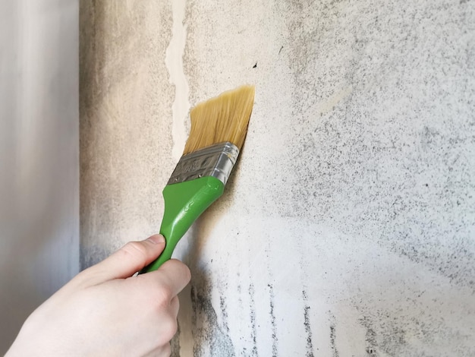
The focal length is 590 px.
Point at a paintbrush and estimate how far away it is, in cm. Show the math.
Position in the image: (204, 163)
Edge pixels: (152, 270), (242, 86)
Size in pixels = sqrt((242 - 152)^2 + (270 - 86)^2) = 205 px
Physical size: about 16.4 cm
Distance from the camera = focal length * physical size / size in pixels = 590 * 16.4 / 205 = 47.2 cm
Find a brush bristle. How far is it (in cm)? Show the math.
Position in the image: (221, 119)
Edge pixels: (183, 152), (254, 90)
Size in pixels = sqrt((254 - 183)^2 + (152 - 90)^2) = 94 px
Physical size: about 7.8 cm
Distance from the camera = focal length * physical size / size in pixels = 590 * 7.8 / 94 = 49.0 cm
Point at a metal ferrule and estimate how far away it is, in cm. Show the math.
Position in the image: (206, 163)
Edge pixels: (170, 177), (238, 153)
Size in pixels = sqrt((238 - 170)^2 + (177 - 153)^2) = 72 px
Physical size: about 5.7 cm
Distance from the camera = focal length * physical size / size in pixels = 590 * 5.7 / 72 = 46.7 cm
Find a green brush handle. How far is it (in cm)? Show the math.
Position in the image: (184, 211)
Edge pixels: (143, 273), (207, 176)
Size in pixels = sqrt((207 - 143)^2 + (273 - 176)^2) = 116 px
Physical size: about 9.2 cm
Distance from the camera = focal length * physical size / size in pixels = 590 * 9.2 / 116 = 46.8 cm
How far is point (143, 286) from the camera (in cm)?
42.8
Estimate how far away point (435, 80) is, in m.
0.363
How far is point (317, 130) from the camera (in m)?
0.419
